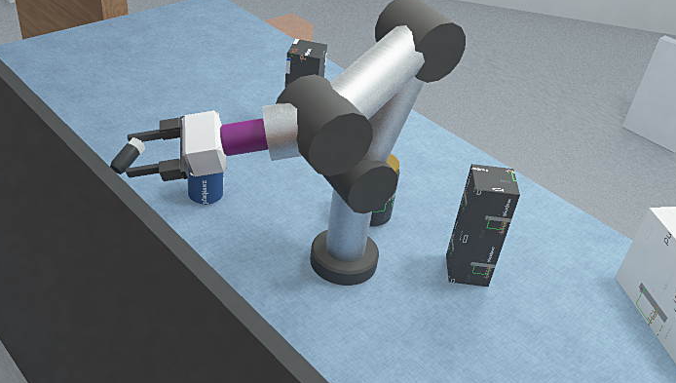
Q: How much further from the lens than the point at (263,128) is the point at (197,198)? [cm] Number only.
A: 43.8
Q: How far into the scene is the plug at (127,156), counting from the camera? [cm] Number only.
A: 85.1
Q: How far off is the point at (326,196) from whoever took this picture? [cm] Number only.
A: 136.0
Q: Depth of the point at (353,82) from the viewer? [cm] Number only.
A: 87.2
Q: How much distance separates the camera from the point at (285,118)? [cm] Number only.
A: 83.6
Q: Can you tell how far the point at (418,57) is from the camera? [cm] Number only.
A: 94.1
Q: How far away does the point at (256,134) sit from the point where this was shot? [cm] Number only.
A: 84.7
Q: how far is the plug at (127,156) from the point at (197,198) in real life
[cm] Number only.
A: 43.8
